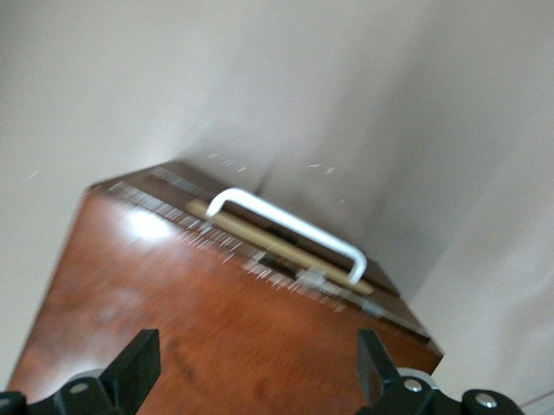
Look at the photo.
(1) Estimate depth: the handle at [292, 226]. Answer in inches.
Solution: Approx. 13 in
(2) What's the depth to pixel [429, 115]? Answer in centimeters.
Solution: Approx. 46 cm
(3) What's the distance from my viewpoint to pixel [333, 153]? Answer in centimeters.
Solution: Approx. 47 cm
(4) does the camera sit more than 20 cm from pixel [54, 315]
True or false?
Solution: True
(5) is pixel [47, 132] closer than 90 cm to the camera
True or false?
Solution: True
